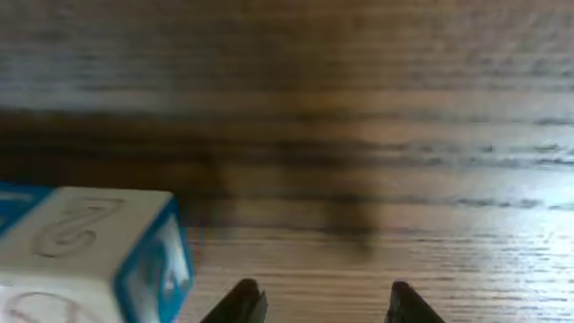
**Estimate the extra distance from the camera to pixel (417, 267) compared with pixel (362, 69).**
About 0.021 m

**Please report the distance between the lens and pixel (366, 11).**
About 0.078 m

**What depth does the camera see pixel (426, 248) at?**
About 0.101 m

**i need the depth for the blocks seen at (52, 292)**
About 0.085 m

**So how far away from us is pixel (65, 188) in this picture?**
About 0.107 m

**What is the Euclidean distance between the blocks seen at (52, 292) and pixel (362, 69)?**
About 0.074 m

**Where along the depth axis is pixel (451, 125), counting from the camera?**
About 0.085 m

